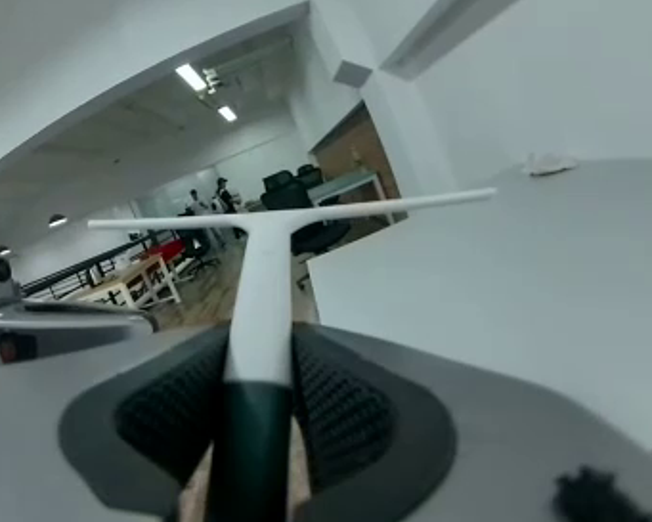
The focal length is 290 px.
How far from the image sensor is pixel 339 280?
86.9 centimetres

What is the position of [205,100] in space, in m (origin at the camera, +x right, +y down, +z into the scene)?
(-1.861, -2.490, 3.782)

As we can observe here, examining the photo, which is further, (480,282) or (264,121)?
(264,121)

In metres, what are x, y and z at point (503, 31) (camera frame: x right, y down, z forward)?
(0.708, -0.778, 0.799)

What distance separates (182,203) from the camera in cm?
450.9

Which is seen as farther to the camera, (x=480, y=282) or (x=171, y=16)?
(x=171, y=16)

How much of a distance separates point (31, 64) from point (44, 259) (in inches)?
166.90

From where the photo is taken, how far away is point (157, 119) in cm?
403.8

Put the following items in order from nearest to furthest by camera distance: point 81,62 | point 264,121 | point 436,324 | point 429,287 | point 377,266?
point 436,324, point 429,287, point 377,266, point 81,62, point 264,121

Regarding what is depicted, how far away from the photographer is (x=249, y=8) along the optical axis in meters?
1.349

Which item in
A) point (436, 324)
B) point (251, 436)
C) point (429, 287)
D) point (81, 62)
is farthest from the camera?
point (81, 62)

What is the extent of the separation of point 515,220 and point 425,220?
343 mm

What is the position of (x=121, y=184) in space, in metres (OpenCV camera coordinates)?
(-3.518, -1.181, 4.079)

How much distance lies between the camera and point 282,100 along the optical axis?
439.3 cm

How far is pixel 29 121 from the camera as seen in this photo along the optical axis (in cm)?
127.9

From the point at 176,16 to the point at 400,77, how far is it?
1549mm

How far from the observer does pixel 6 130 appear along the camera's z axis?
125.2 cm

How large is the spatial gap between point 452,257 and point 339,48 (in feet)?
4.870

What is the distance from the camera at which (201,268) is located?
5.021 metres

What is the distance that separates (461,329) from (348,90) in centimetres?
240.1

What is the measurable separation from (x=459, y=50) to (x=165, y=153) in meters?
4.708

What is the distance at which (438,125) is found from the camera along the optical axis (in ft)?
5.103
